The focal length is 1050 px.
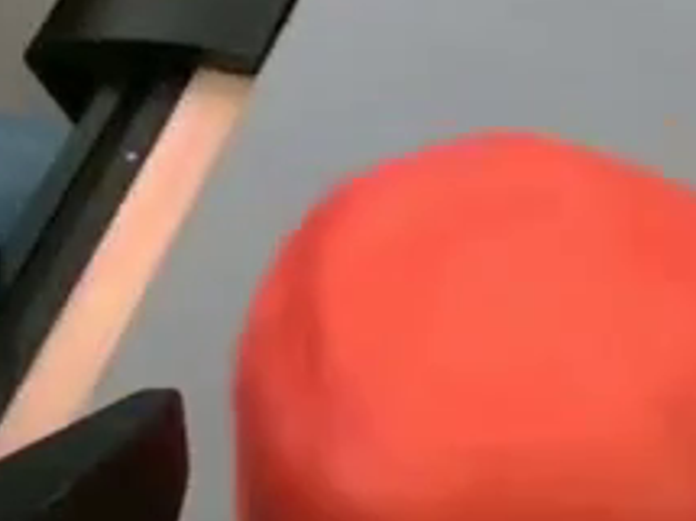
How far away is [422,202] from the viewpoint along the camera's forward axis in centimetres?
10.9

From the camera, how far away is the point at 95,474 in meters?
0.09

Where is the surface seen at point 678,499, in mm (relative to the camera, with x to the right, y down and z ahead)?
(29, 21, 91)

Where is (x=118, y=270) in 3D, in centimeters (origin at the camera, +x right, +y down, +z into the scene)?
(-4.2, 0.2, 19.8)

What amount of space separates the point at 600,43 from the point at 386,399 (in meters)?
0.12

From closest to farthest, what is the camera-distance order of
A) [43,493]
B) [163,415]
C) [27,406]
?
[43,493]
[163,415]
[27,406]

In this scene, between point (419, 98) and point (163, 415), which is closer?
point (163, 415)

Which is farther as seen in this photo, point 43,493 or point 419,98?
point 419,98

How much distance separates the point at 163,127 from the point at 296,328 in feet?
0.39

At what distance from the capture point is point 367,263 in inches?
4.14

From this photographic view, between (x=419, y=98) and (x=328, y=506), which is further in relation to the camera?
(x=419, y=98)

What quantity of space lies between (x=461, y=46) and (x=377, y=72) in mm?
17

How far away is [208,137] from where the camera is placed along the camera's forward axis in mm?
210

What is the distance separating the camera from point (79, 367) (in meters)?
0.19

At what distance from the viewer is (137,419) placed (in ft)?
0.32

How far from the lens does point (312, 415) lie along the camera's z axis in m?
0.10

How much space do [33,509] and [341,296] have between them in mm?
36

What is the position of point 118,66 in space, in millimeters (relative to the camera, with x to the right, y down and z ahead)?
(-48, -41, 227)

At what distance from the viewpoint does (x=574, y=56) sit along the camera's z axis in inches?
7.71

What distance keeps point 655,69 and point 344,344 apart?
0.11m

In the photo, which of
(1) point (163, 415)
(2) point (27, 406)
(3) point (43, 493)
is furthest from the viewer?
(2) point (27, 406)

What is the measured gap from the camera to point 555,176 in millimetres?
109

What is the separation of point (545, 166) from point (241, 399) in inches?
1.60
